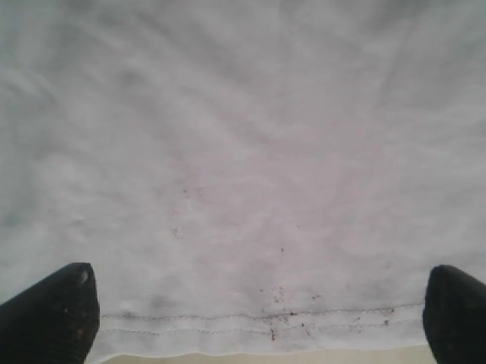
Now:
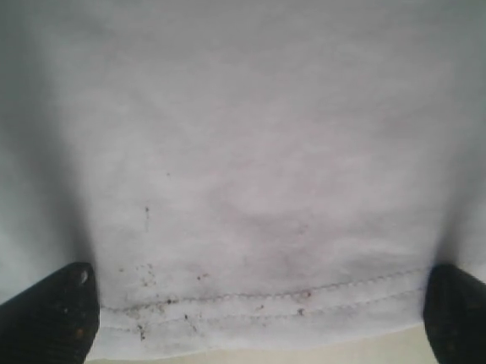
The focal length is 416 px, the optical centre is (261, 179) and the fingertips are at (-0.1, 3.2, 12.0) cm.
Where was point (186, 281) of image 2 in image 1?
[304, 300]
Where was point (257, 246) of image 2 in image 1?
[356, 276]
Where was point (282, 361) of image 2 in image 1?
[370, 359]
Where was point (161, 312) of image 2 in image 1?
[285, 321]
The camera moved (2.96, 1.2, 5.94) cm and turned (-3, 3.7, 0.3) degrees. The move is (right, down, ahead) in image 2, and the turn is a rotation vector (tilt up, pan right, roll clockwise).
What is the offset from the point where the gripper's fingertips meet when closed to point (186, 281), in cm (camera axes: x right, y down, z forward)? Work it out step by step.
Match in image 1: (304, 300)
Lens distortion: small
With the camera's turn undone = (304, 300) rotated by (3, -3.7, -0.3) degrees = (277, 276)
Parallax in x = 277 - 186 = 91 px
Pixels from centre = 277 - 261 = 16 px
Depth = (focal length × move right - pixels from centre × move ahead) / parallax = (416 × 2.96 - 16 × 5.94) / 91 = (1231.36 - 95.04) / 91 = 1136.32 / 91 = 12.5 cm
Right of the camera = (x - centre x) × depth / focal length = (186 - 261) × 12.5 / 416 = -2.3 cm
Down from the camera = (y - centre y) × depth / focal length = (281 - 179) × 12.5 / 416 = 3.1 cm
Offset = (right, down, depth) - fingertips = (-2.3, 3.1, 12.5) - (-0.1, 3.2, 12.0) = (-2.2, -0.1, 0.5) cm
Between the fingers? maybe
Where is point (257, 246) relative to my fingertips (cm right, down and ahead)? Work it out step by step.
Match in image 1: (356, 276)
Lens distortion: small
With the camera's turn undone = (356, 276) rotated by (3, -3.7, -0.3) degrees = (328, 252)
Parallax in x = 328 - 257 = 71 px
Pixels from centre = 328 - 261 = 67 px
Depth = (focal length × move right - pixels from centre × move ahead) / parallax = (416 × 2.96 - 67 × 5.94) / 71 = (1231.36 - 397.98) / 71 = 833.38 / 71 = 11.7 cm
Right of the camera = (x - centre x) × depth / focal length = (257 - 261) × 11.7 / 416 = -0.1 cm
Down from the camera = (y - centre y) × depth / focal length = (246 - 179) × 11.7 / 416 = 1.9 cm
Offset = (right, down, depth) - fingertips = (-0.1, 1.9, 11.7) - (-0.1, 3.2, 12.0) = (0.0, -1.3, -0.3) cm
Between the fingers? maybe
